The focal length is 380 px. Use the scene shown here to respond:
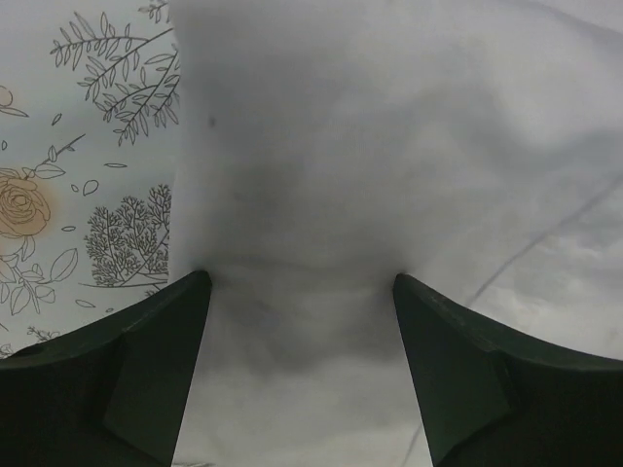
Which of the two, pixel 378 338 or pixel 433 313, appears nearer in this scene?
pixel 433 313

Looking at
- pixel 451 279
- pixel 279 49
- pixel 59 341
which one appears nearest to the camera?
pixel 59 341

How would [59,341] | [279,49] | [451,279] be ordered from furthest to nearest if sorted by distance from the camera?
[451,279] > [279,49] > [59,341]

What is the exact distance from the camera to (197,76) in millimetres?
138

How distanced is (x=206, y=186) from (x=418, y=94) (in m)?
0.085

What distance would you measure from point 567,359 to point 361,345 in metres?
0.104

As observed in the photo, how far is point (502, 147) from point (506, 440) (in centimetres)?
10.3

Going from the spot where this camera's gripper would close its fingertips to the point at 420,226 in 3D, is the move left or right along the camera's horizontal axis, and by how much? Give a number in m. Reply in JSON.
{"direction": "right", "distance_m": 0.046}

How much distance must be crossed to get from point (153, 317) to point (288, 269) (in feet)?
0.212

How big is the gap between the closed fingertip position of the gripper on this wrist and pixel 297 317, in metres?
0.020

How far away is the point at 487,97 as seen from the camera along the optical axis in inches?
5.19

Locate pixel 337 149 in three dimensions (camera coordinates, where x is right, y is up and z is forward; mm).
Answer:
(12, 32, 140)

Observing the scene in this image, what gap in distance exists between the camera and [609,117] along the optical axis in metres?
0.135

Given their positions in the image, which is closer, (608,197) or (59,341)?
(59,341)

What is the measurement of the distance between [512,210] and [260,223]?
0.319ft

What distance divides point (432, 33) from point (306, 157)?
59 mm

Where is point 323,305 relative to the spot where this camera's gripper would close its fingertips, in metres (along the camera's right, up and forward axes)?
(0.010, -0.010, 0.009)

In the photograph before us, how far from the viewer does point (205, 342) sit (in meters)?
0.169

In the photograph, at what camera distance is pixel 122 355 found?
3.19 inches

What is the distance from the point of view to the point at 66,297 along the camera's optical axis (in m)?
0.174

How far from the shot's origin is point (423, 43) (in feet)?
0.420

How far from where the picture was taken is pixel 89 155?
15.1 cm

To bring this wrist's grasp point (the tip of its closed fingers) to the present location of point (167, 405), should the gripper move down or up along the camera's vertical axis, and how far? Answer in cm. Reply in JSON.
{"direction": "down", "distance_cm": 3.0}

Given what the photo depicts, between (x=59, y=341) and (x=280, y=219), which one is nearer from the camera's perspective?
(x=59, y=341)

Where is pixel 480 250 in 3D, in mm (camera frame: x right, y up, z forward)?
(71, -5, 152)

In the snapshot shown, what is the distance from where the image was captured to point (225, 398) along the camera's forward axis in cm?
17.9

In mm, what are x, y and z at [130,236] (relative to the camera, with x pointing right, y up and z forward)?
(-74, 0, 164)
